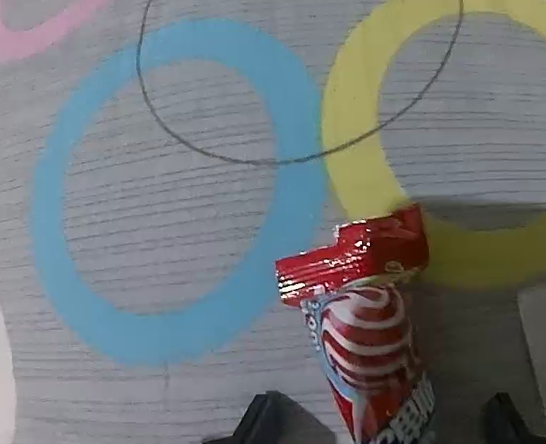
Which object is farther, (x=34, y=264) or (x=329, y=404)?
(x=34, y=264)

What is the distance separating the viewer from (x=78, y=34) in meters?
0.144

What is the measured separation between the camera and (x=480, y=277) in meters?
0.111

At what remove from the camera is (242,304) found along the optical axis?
0.395ft

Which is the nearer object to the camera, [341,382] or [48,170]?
[341,382]

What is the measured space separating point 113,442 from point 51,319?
45mm

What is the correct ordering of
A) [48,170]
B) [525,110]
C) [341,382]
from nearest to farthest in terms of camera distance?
1. [341,382]
2. [525,110]
3. [48,170]

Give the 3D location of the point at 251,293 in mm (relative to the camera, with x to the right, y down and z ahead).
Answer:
(-6, 20, 120)

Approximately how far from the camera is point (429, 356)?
0.111 m

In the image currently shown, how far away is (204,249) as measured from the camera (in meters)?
0.124

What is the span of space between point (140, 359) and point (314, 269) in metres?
0.061

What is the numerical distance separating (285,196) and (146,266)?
46 millimetres

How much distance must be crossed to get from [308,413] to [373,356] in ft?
0.114

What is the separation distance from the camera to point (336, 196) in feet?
0.394

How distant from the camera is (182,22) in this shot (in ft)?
0.447

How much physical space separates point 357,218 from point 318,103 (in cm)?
3.6

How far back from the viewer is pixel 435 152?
0.386 feet

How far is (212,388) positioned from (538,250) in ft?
0.344

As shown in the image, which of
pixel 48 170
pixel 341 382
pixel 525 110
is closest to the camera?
pixel 341 382

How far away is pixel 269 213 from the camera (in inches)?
4.82

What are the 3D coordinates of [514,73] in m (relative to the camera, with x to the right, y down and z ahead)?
(0.073, -0.051, 0.117)

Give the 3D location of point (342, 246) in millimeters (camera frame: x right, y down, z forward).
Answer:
(18, 6, 109)

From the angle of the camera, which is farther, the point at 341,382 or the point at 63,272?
the point at 63,272
